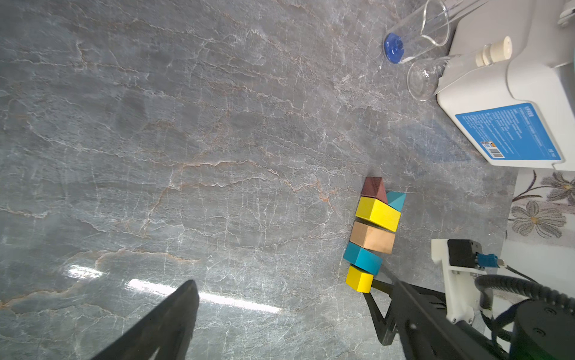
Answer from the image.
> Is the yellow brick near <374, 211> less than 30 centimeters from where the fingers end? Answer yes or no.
Yes.
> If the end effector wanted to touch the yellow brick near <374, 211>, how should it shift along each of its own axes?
Right: 11.4 centimeters, down: 7.7 centimeters, forward: 16.8 centimeters.
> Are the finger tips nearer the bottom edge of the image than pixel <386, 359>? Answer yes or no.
No.
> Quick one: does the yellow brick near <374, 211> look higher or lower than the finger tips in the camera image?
Higher.
